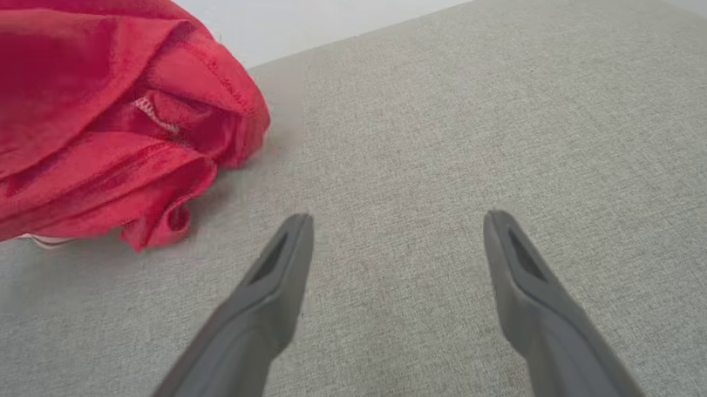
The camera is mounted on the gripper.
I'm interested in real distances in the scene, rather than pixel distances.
The Euclidean distance from the spot at 32,198 to the spot at 472,245 measures 213 mm.
The Euclidean distance from the spot at 239,360 to the spot at 597,52 measures 336 mm.
The Euclidean distance from the spot at 419,151 to the spot at 358,151 measures 42 mm.
Relative to the camera, the spot at 419,151 sits at a depth of 268 mm.
The distance between the lens and the spot at 239,360 is 73 mm.
